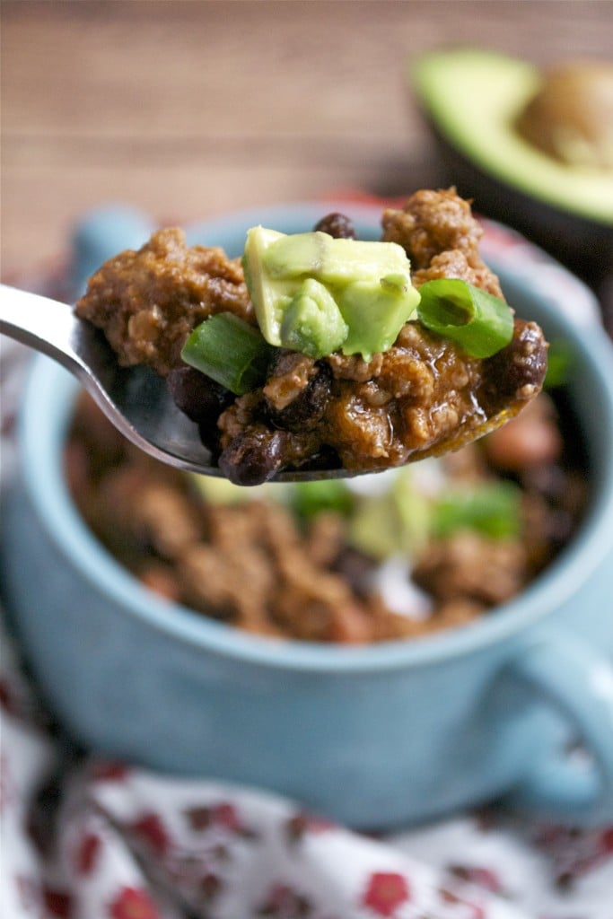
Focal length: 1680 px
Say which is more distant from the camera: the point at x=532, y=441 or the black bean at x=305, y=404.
The point at x=532, y=441
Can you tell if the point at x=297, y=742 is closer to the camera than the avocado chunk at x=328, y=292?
No
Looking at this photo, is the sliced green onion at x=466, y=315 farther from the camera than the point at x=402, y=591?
No
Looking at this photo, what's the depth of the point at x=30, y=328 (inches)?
7.4 inches
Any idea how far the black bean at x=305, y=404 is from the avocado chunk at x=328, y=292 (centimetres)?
1.3 centimetres
